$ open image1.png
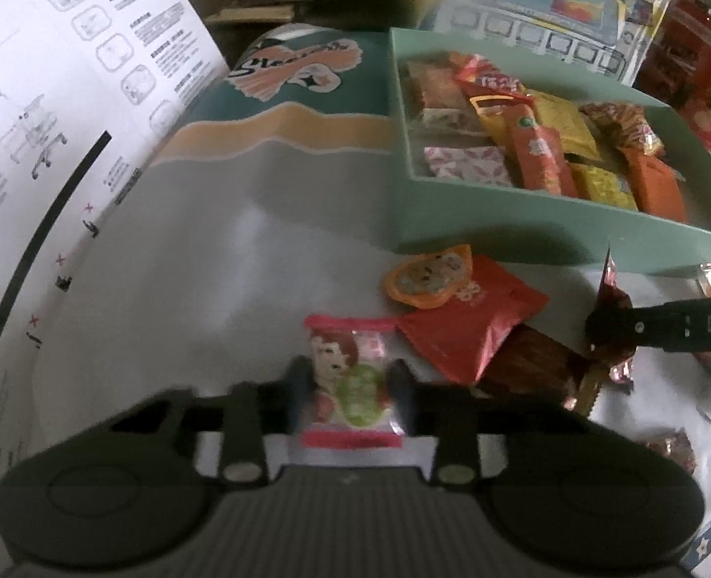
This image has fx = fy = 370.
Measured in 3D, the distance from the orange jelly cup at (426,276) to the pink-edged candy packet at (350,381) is seven centimetres.
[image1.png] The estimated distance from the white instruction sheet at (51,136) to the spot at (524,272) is thirty-four centimetres.
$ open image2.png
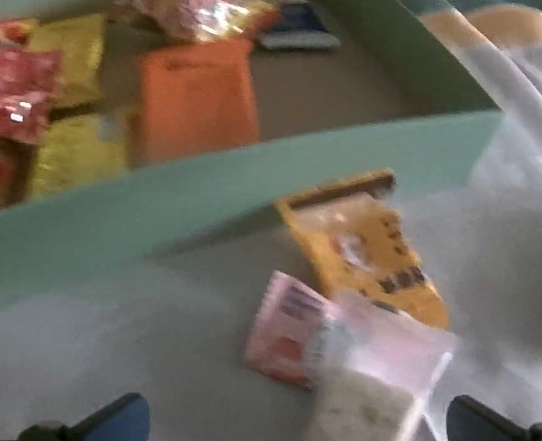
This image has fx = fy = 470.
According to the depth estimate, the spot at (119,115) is twenty-four centimetres from the camera.
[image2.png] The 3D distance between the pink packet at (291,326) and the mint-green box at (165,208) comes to seven centimetres.
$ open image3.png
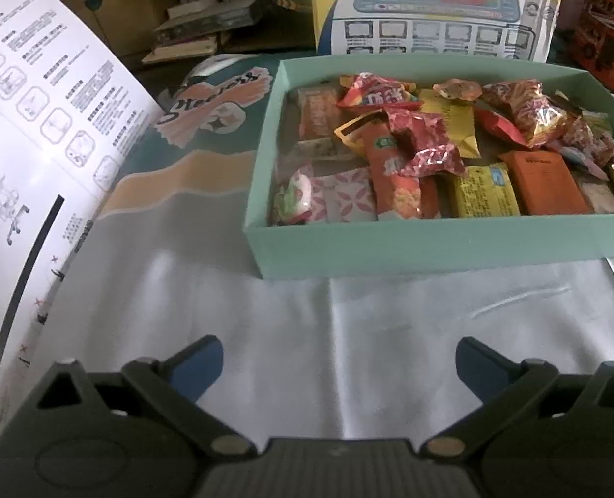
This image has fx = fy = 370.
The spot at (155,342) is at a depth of twenty-five centimetres.
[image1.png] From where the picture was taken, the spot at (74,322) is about eighteen centimetres away.
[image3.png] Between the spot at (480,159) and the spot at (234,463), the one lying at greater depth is the spot at (480,159).
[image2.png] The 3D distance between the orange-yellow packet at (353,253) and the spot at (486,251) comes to eight centimetres.
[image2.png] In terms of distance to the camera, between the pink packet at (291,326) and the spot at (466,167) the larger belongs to the spot at (466,167).
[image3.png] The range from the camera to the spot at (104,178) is thirty-eight centimetres.
